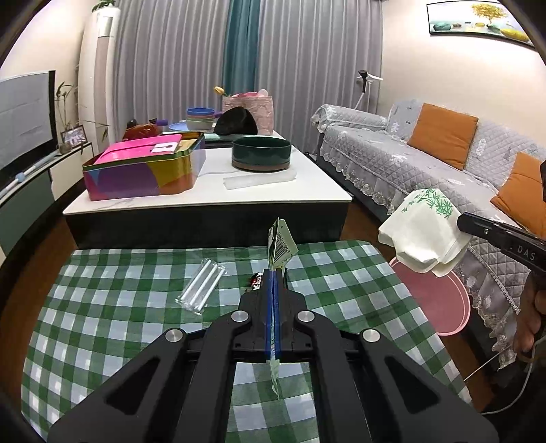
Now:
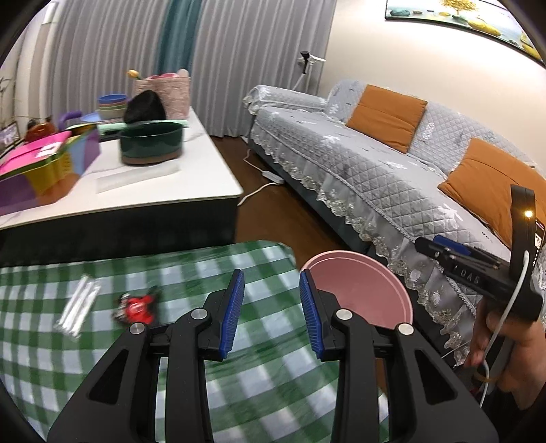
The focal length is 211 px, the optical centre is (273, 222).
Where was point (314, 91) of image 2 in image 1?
[374, 109]
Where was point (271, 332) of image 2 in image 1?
[375, 305]
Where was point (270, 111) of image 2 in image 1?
[338, 131]
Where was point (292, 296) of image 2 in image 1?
[387, 280]
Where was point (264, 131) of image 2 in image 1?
[334, 149]
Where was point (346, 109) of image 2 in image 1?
[407, 128]
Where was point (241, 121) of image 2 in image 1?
[308, 139]
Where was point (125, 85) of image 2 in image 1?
[194, 98]
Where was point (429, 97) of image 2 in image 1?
[479, 113]
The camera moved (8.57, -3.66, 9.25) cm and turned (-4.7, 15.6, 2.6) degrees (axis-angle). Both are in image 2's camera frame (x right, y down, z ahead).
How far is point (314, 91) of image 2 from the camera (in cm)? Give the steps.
In image 1: (374, 109)
Lens distortion: too large to triangulate
Estimated depth ≈ 199.3 cm
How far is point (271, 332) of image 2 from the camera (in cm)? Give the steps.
In image 1: (375, 305)
Lens distortion: too large to triangulate
Estimated depth ≈ 23.8 cm
